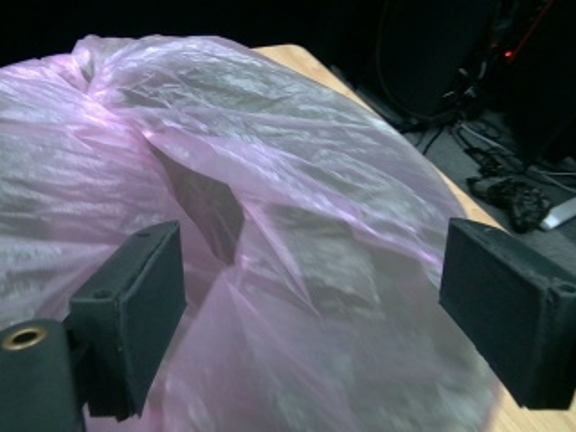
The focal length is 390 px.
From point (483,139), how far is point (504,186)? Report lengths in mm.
Approx. 399 millimeters
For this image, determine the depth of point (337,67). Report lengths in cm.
Approx. 168.0 centimeters
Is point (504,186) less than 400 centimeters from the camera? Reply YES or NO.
YES
